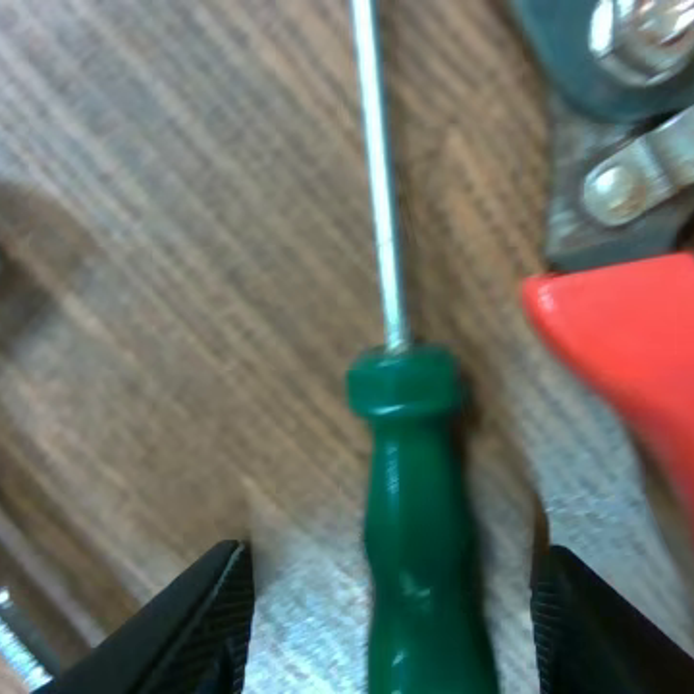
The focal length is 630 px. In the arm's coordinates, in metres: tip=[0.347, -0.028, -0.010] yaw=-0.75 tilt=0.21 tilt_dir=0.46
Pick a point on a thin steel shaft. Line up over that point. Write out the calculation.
Thin steel shaft: at (367, 31)
Where the gripper would land: (391, 574)
Gap right in the image ≈ -0.004 m
Gap up in the image ≈ 0.076 m
Image right, in the arm's axes = (cos(yaw), sin(yaw)) = (cos(-0.75), sin(-0.75)) = (0.732, -0.682)
Image up, in the arm's axes = (-sin(yaw), cos(yaw)) = (0.682, 0.732)
Move = gap right × image right + gap up × image up = -0.004 × (0.732, -0.682) + 0.076 × (0.682, 0.732) = (0.049, 0.058) m
Goal = tip + move = (0.347, -0.028) + (0.049, 0.058) = (0.396, 0.030) m
Distance to move = √(0.049² + 0.058²) = 0.076 m
Lined up to begin with (within 0.02 m)? 0.076 ≥ 0.02, so no
